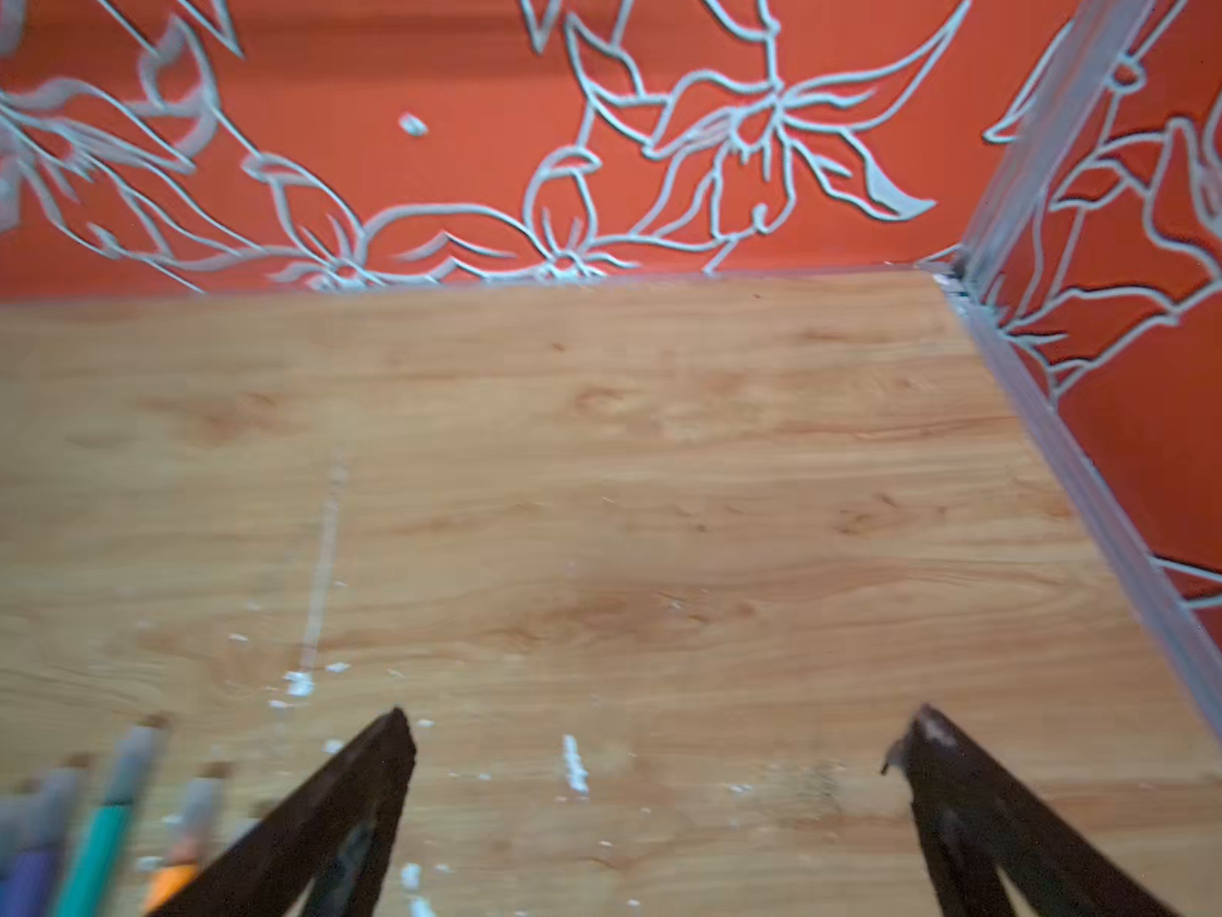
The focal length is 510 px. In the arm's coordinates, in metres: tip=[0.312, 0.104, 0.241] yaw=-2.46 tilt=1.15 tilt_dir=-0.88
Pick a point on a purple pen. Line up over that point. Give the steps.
Purple pen: pixel (66, 775)
Where the gripper would land: (665, 838)
Error right in the image ~ -0.327 m
Error up in the image ~ 0.028 m
Image right, in the arm's axes = (cos(yaw), sin(yaw)) = (cos(-2.46), sin(-2.46)) = (-0.777, -0.630)
Image up, in the arm's axes = (-sin(yaw), cos(yaw)) = (0.630, -0.777)
Move = error right * image right + error up * image up = -0.327 * (-0.777, -0.630) + 0.028 * (0.630, -0.777) = (0.272, 0.184) m
New position = tip + move = (0.312, 0.104) + (0.272, 0.184) = (0.584, 0.288) m
Length of the move = sqrt(0.272**2 + 0.184**2) = 0.328 m
Already lined up (within 0.02 m)? 0.328 >= 0.02, so no
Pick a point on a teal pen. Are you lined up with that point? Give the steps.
Teal pen: pixel (87, 886)
Where the gripper would land: (665, 838)
Error right in the image ~ -0.281 m
Error up in the image ~ -0.016 m
Image right, in the arm's axes = (cos(yaw), sin(yaw)) = (cos(-2.46), sin(-2.46)) = (-0.777, -0.630)
Image up, in the arm's axes = (-sin(yaw), cos(yaw)) = (0.630, -0.777)
Move = error right * image right + error up * image up = -0.281 * (-0.777, -0.630) + (-0.016) * (0.630, -0.777) = (0.208, 0.189) m
New position = tip + move = (0.312, 0.104) + (0.208, 0.189) = (0.520, 0.293) m
Length of the move = sqrt(0.208**2 + 0.189**2) = 0.281 m
Lined up (within 0.02 m)? 0.281 >= 0.02, so no
